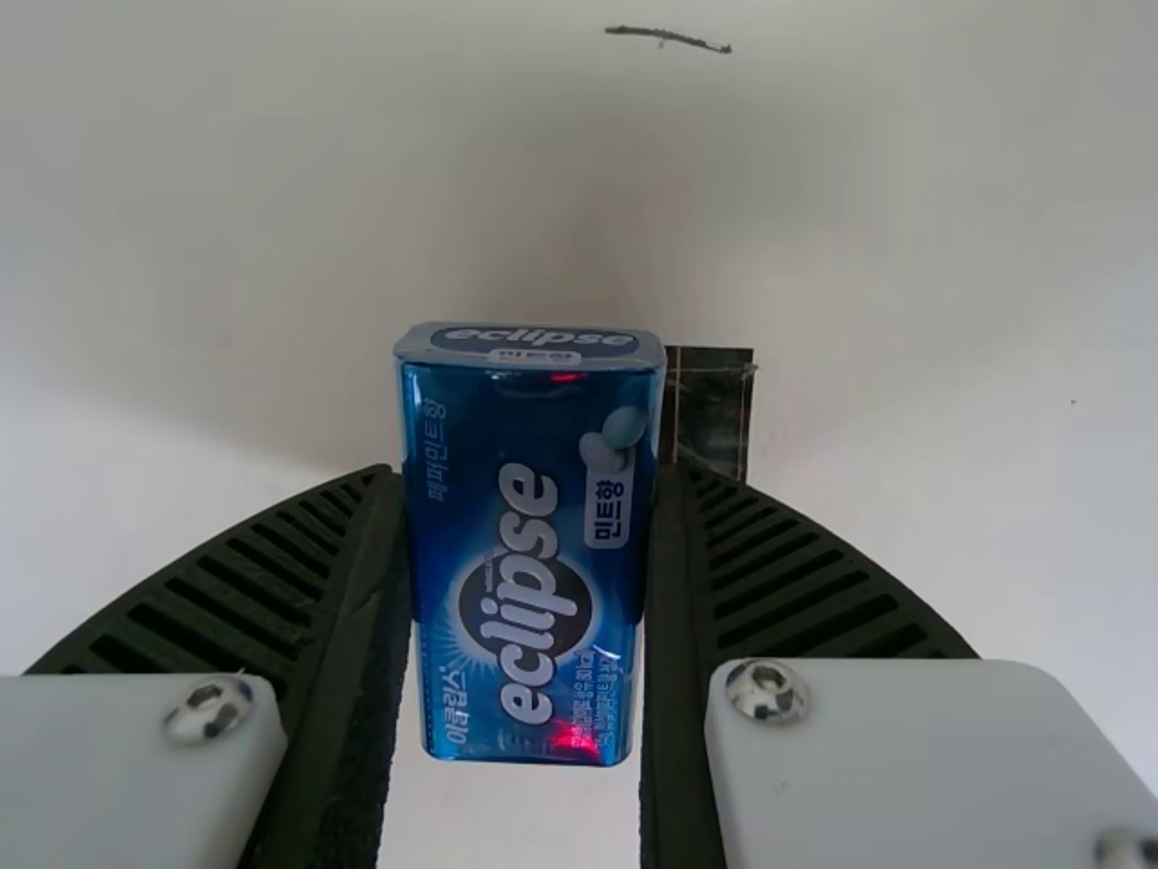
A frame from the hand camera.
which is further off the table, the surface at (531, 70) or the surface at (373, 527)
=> the surface at (373, 527)
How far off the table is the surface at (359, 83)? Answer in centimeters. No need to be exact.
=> 0 centimeters
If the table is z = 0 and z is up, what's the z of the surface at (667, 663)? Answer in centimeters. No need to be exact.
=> 7 centimeters
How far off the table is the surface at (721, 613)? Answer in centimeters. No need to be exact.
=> 6 centimeters
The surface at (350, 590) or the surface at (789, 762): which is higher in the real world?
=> the surface at (789, 762)
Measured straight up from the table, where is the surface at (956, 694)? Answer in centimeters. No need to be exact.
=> 8 centimeters
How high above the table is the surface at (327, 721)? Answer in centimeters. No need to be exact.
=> 8 centimeters
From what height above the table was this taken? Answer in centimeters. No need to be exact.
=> 14 centimeters
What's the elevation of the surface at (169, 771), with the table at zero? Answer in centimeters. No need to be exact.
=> 9 centimeters
